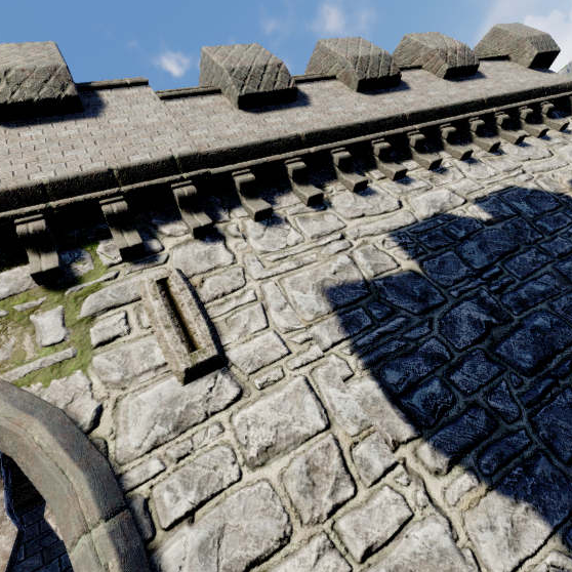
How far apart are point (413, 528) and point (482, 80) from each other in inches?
426

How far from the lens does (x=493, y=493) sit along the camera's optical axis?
3206mm

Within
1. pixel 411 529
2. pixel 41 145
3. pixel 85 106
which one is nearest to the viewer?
pixel 411 529

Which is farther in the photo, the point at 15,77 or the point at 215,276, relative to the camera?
the point at 15,77

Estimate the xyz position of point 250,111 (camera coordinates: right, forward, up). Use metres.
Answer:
(-0.70, 6.44, 3.44)

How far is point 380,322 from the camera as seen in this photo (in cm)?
429

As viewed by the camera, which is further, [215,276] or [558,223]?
[558,223]

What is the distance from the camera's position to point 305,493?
9.76 ft

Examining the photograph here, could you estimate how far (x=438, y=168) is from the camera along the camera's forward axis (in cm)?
689

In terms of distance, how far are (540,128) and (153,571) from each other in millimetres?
11164

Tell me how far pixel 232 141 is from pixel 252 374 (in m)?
4.07

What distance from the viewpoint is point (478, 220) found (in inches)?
233

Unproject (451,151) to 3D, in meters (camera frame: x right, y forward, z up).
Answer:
(3.62, 7.27, 2.95)

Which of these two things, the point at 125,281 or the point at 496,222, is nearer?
the point at 125,281

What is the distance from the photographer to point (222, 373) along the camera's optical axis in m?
3.57

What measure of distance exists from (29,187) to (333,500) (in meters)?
5.17

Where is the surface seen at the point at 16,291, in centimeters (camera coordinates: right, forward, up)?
(-324, 388, -7)

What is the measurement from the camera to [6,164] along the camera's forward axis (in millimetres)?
4533

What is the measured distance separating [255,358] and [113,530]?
190 cm

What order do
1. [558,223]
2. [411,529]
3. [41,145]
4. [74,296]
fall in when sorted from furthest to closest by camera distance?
[558,223], [41,145], [74,296], [411,529]

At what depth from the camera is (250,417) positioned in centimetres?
332

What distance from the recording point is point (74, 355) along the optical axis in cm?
349

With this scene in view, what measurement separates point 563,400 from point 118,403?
4.98 meters
